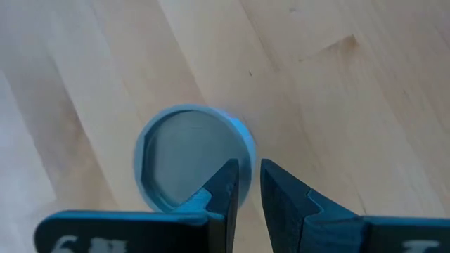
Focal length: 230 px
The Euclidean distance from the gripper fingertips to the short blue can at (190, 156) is 5 cm.
